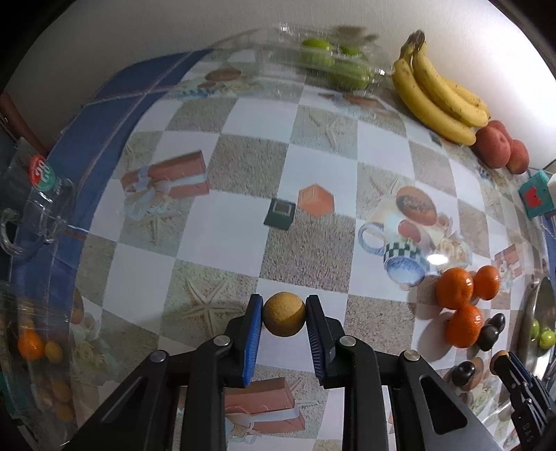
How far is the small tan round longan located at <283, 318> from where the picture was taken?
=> 0.099 m.
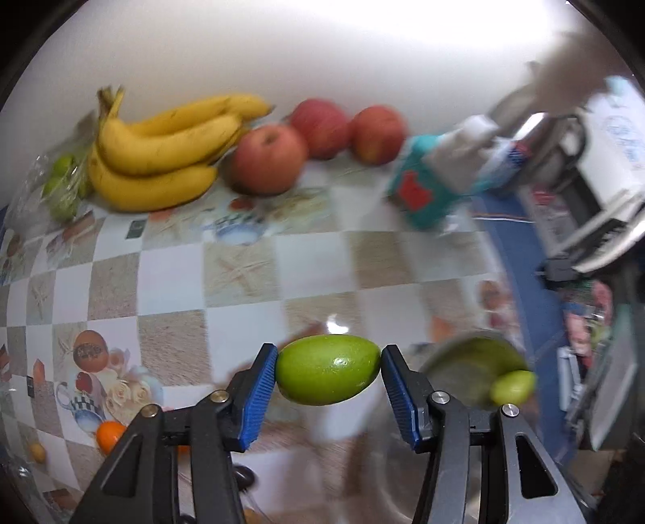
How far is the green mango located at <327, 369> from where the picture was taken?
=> 0.108 m.
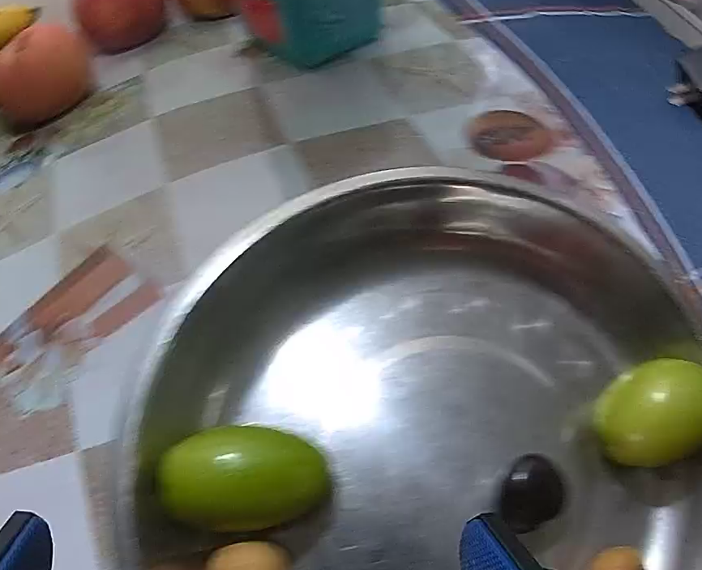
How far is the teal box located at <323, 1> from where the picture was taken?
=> 0.249 m.
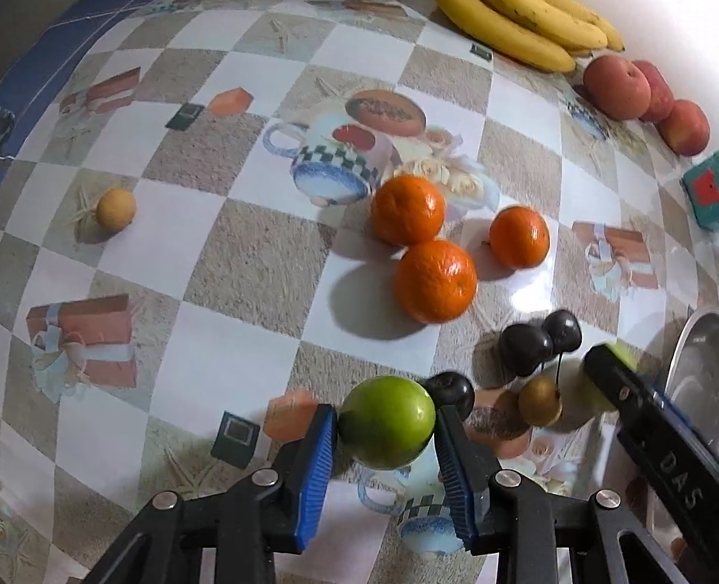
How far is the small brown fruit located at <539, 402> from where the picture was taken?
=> 0.149 m.
